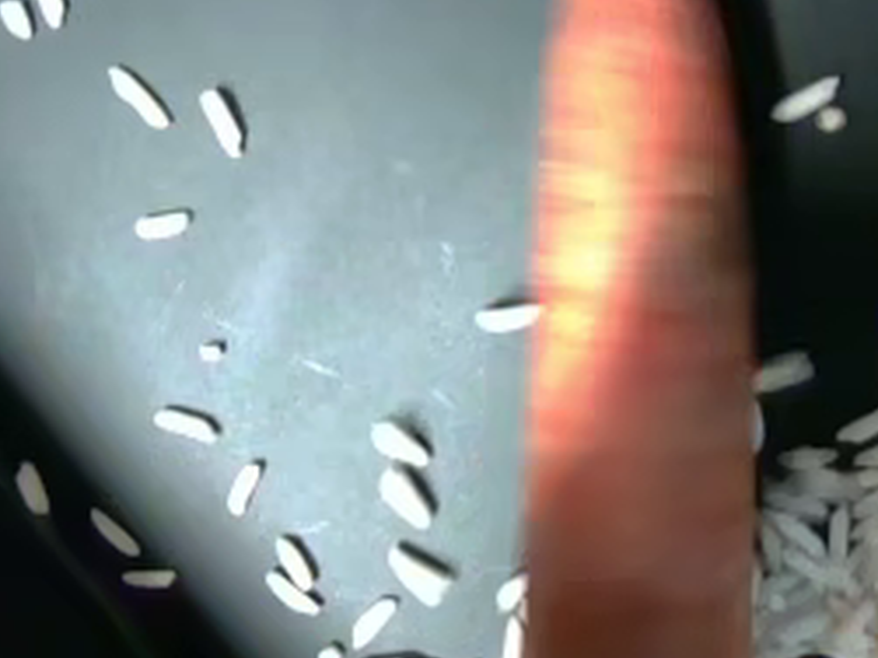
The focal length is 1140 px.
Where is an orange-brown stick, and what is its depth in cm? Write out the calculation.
Pixel: (645, 292)
Edge pixels: (534, 409), (747, 419)
Size in pixels = sqrt((747 - 534)^2 + (419 - 409)^2) = 213 px
Physical size: about 2.1 cm
Depth = focal length * physical size / size in pixels = 1140 * 2.1 / 213 = 11.2 cm
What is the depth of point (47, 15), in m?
0.115
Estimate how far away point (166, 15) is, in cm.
11.4
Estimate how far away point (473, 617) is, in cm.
12.7
